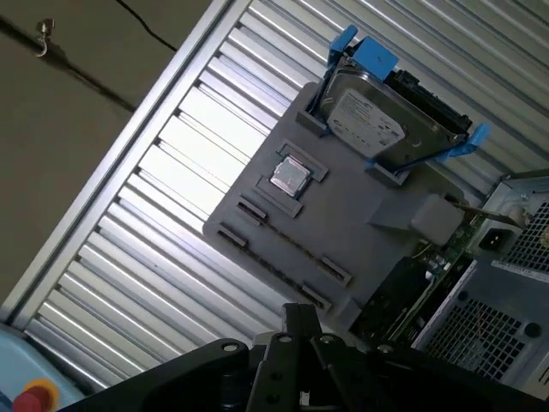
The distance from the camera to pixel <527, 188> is 34 centimeters.
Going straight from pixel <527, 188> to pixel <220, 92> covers 34 centimeters.
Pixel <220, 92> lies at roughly 37 centimeters from the camera.
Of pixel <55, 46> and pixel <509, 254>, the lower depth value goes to pixel <509, 254>.
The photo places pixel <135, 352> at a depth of 38 centimeters.
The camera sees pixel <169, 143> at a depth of 37 centimeters.
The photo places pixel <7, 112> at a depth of 111 centimeters.
